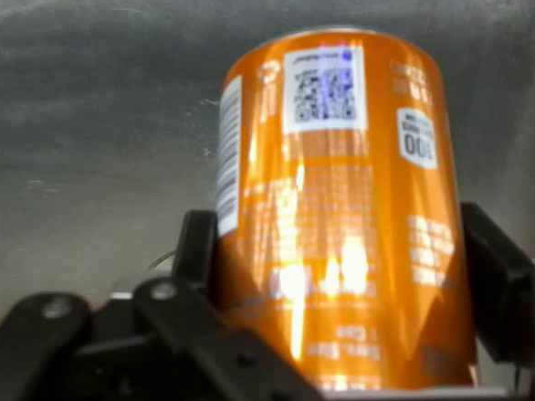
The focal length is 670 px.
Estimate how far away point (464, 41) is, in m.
0.338
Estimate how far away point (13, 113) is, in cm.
35.4
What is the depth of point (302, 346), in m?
0.124
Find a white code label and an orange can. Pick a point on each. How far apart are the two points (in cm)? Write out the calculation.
White code label: pixel (417, 135), depth ≈ 14.5 cm
Orange can: pixel (340, 258), depth ≈ 12.9 cm
Difference in the image plane ≈ 3.2 cm
Depth difference = 14.5 - 12.9 = 1.6 cm
Distance = sqrt(difference in the image plane^2 + depth difference^2) = sqrt(3.2^2 + 1.6^2) = 3.6 cm
